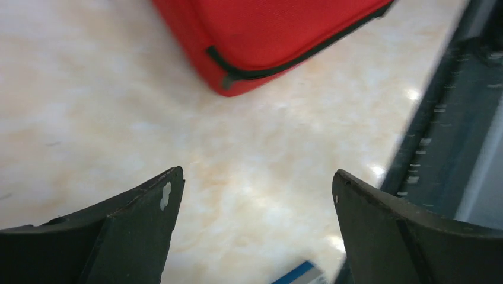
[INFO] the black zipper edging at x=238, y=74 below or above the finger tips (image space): above
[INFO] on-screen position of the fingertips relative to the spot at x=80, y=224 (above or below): above
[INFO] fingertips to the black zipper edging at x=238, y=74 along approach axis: 10.5 cm
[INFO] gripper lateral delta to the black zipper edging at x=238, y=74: left by 1.5 cm
